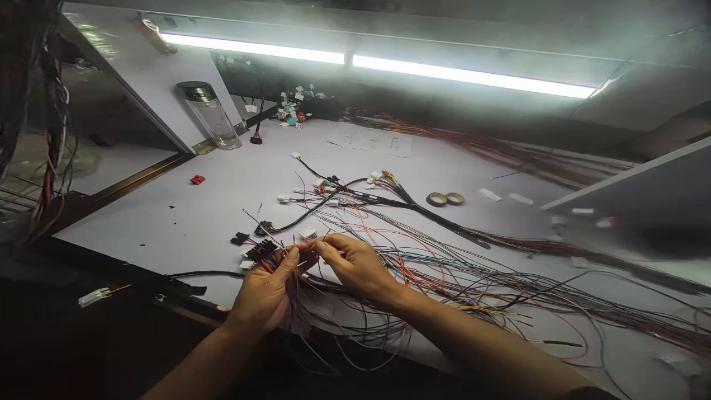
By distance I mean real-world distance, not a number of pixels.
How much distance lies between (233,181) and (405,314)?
0.49 m

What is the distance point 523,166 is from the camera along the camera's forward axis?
62.1 cm

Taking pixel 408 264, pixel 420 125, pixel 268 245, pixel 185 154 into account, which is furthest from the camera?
pixel 420 125

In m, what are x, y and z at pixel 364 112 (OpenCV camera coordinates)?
(0.037, -0.520, 0.790)

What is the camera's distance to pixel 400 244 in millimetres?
362

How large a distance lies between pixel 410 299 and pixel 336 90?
3.337ft

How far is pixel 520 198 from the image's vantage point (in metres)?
0.51

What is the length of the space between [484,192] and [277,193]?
555 mm

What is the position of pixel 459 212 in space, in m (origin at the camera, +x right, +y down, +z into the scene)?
(0.257, 0.042, 0.460)

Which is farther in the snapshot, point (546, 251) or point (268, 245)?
point (546, 251)

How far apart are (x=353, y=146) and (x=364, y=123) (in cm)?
22.2

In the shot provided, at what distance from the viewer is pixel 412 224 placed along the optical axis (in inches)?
15.71

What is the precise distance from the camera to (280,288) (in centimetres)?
20.3

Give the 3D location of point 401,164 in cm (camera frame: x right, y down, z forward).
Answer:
(13.7, -14.3, 54.7)

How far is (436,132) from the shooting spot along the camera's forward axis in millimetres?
738

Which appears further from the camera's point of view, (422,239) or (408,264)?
(422,239)

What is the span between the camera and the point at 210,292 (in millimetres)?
264

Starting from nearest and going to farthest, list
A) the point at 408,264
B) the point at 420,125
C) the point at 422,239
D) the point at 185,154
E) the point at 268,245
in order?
the point at 268,245 < the point at 408,264 < the point at 422,239 < the point at 185,154 < the point at 420,125

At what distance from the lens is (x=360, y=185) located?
471 mm

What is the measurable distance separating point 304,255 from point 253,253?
8.1 cm

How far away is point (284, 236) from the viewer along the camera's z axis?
1.116ft

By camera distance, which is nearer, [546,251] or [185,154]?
[546,251]

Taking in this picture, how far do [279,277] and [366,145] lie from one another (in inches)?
22.67
